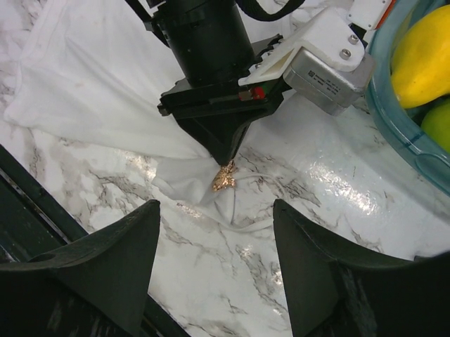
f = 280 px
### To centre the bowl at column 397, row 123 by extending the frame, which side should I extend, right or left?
Right.

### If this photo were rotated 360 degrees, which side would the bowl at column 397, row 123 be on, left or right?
Right.

